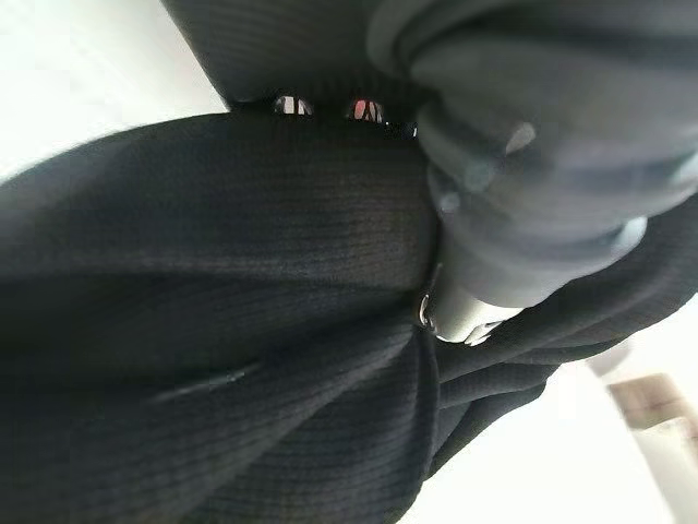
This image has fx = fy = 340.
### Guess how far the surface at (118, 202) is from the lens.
Somewhere near 61 mm.

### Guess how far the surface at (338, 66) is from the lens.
Somewhere near 63 mm.

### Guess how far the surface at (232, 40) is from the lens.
Somewhere near 63 mm.

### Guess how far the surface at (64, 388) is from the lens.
Somewhere near 54 mm.

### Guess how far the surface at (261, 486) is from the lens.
Somewhere near 65 mm.

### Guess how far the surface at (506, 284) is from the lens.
Somewhere near 68 mm.

